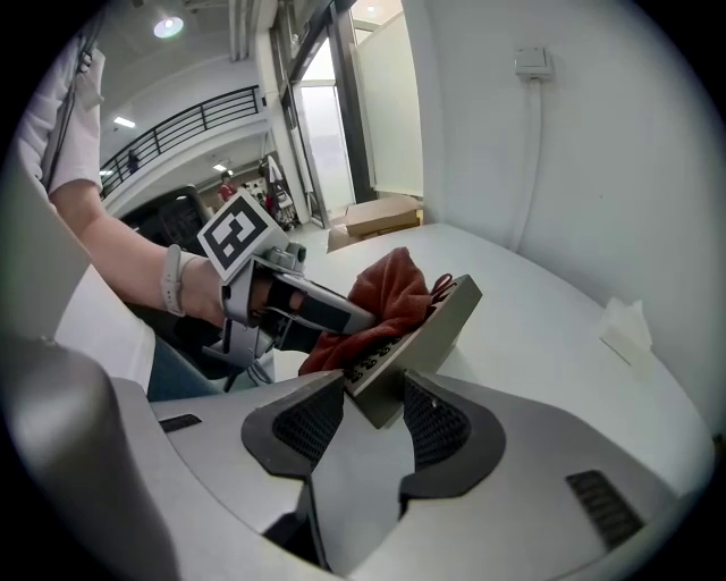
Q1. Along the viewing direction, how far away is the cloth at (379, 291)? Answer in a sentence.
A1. The distance from the camera to the cloth at (379, 291) is 15.7cm.

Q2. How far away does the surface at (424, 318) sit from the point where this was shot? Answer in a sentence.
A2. The range from the camera to the surface at (424, 318) is 13.1cm.

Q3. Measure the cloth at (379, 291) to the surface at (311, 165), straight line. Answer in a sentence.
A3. A straight line from the cloth at (379, 291) to the surface at (311, 165) would be 308.5cm long.

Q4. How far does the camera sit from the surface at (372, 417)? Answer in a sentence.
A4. The depth of the surface at (372, 417) is 10.9cm.

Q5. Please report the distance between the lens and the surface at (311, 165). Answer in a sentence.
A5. Relative to the camera, the surface at (311, 165) sits at a depth of 232.0cm.

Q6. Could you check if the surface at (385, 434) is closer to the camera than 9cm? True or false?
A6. False

